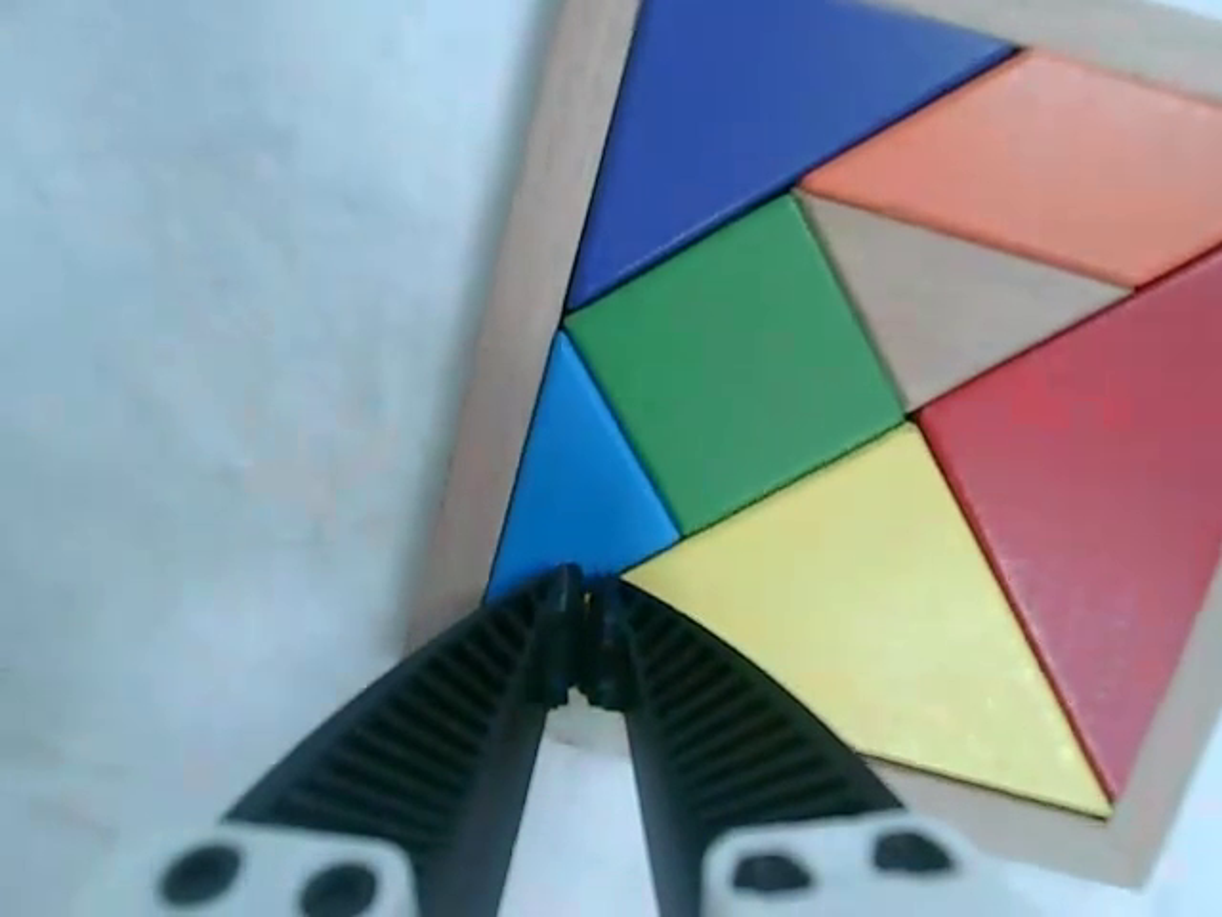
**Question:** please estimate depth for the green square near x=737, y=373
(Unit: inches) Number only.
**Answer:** 4.8

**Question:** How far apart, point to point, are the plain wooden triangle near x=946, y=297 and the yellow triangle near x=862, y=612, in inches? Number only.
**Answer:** 1.9

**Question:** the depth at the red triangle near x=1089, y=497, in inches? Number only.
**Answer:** 5.0

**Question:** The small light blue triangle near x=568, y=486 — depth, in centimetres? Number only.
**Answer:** 12.5

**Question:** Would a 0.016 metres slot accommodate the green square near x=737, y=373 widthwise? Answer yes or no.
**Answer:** no

